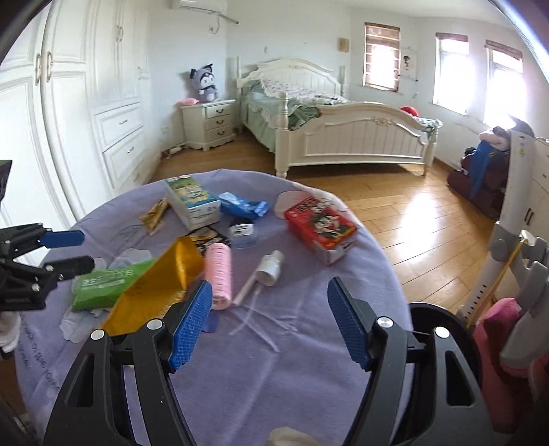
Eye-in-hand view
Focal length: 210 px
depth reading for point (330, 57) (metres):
2.60
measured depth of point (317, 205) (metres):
0.26
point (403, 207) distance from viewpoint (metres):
1.37
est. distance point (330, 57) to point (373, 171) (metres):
2.47
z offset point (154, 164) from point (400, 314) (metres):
1.74
